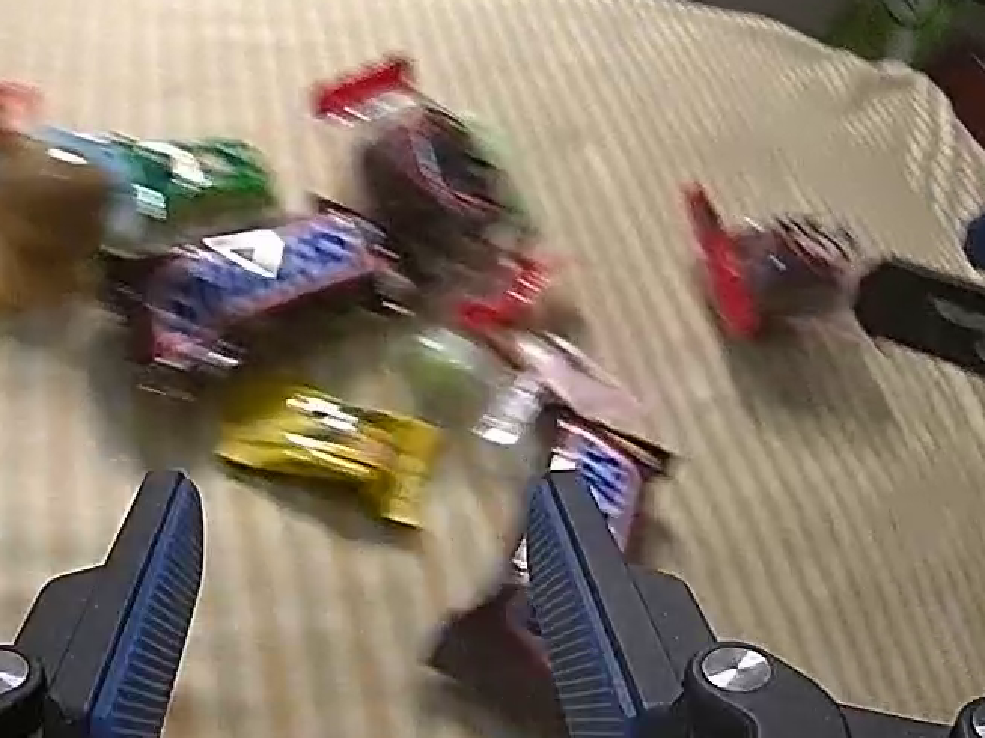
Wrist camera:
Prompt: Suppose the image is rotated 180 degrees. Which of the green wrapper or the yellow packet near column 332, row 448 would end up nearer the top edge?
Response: The yellow packet

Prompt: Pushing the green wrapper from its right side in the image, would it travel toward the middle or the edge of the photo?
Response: The edge

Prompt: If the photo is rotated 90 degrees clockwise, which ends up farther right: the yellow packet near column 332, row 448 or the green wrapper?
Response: The green wrapper

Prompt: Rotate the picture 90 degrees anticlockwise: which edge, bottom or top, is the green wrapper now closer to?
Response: Bottom

